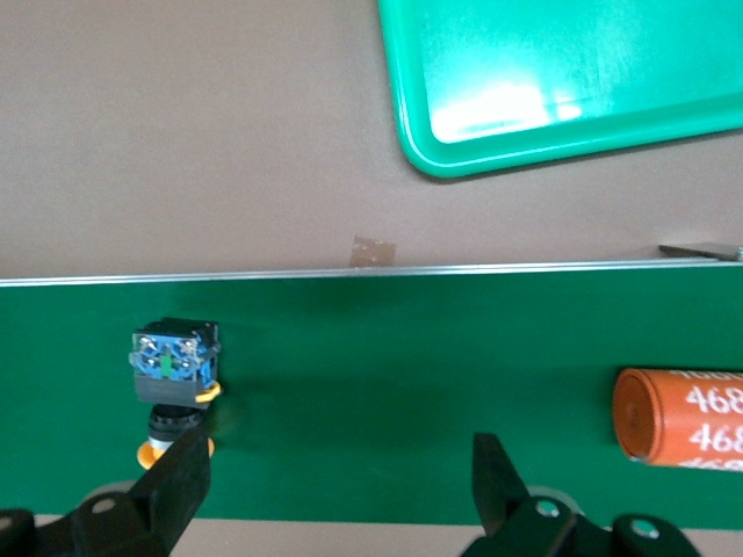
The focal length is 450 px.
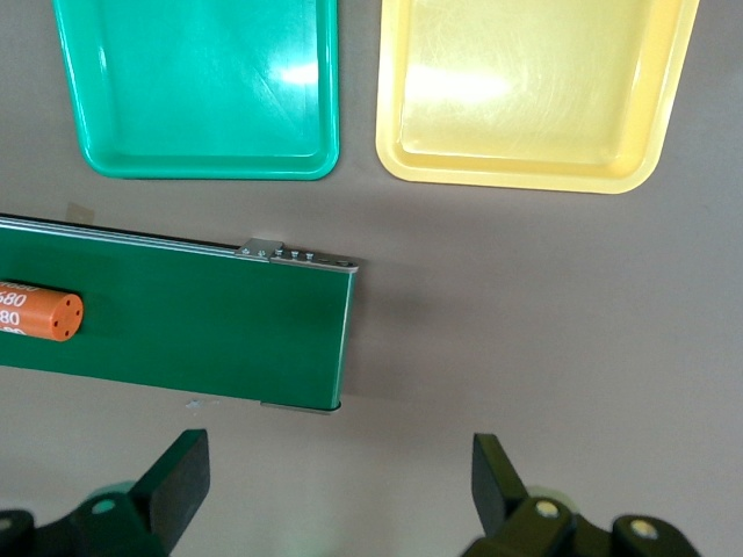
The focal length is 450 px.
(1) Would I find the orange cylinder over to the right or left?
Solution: Left
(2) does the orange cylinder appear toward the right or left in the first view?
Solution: Right
